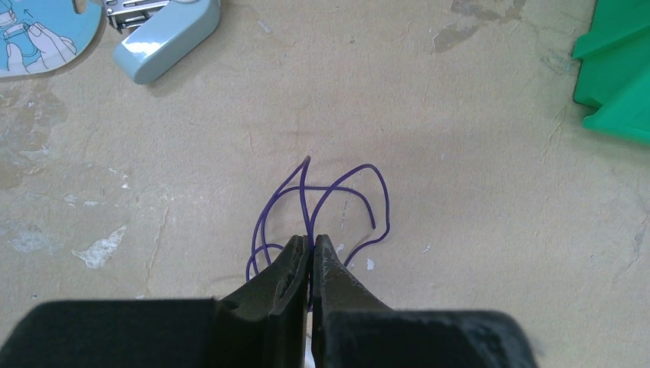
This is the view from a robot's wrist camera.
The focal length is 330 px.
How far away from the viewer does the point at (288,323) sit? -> Approx. 64mm
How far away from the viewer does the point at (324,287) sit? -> Approx. 85mm
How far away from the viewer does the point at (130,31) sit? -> Approx. 183mm
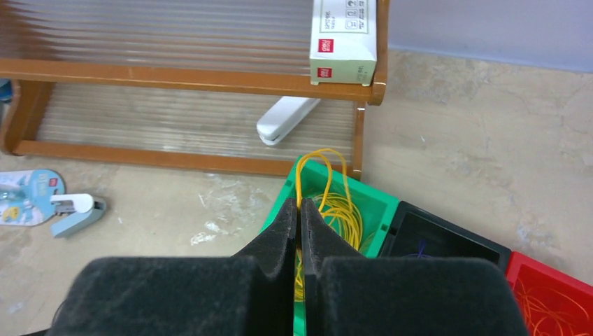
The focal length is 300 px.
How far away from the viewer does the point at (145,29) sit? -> Approx. 342mm
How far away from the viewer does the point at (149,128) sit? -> Approx. 448mm
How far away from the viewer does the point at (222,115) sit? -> Approx. 449mm
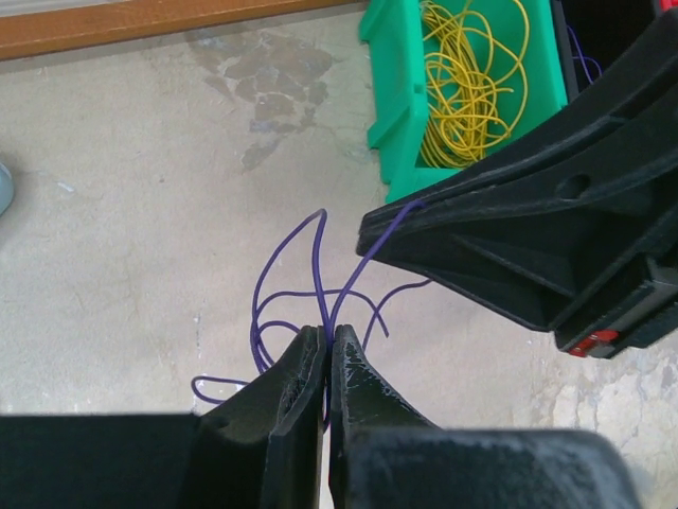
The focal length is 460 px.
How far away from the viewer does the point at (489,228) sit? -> Approx. 155mm
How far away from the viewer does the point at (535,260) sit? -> Approx. 158mm
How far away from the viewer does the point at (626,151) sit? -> Approx. 119mm
